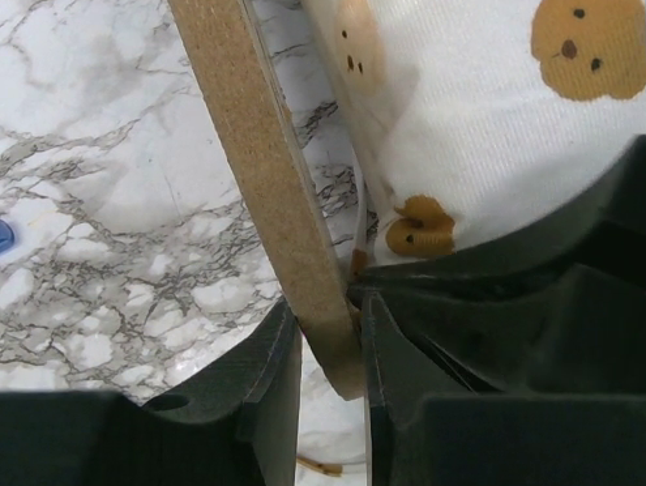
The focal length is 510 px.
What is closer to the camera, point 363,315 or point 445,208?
point 363,315

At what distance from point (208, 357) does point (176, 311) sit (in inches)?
1.44

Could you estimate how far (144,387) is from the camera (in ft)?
1.098

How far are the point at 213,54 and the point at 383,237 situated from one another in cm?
10.4

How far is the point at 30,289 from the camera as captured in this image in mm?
354

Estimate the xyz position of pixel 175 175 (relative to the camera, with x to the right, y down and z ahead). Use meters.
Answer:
(-0.101, -0.046, 0.359)

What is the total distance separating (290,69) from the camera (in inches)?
14.18

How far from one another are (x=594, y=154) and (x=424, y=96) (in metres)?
0.054

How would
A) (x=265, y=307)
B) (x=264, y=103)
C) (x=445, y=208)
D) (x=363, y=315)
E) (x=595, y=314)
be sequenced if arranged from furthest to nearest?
1. (x=265, y=307)
2. (x=445, y=208)
3. (x=363, y=315)
4. (x=264, y=103)
5. (x=595, y=314)

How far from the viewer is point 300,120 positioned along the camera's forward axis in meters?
0.355

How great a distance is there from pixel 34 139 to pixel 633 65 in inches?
14.79

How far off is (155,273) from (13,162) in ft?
0.440

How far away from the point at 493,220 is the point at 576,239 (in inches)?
2.66

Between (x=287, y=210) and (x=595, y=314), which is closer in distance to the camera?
(x=595, y=314)

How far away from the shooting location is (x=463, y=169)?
15.4 centimetres

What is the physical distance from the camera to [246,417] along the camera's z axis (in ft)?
0.265

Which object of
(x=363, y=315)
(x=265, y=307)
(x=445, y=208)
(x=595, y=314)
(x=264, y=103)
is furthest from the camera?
(x=265, y=307)

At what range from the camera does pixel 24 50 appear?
388 millimetres

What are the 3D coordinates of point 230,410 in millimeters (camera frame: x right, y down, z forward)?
(-13, 23, 72)

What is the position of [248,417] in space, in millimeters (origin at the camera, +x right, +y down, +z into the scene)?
(-12, 27, 82)

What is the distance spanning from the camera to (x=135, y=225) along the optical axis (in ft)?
1.164

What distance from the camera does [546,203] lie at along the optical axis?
0.153 m

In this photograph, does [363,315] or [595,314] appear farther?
[363,315]
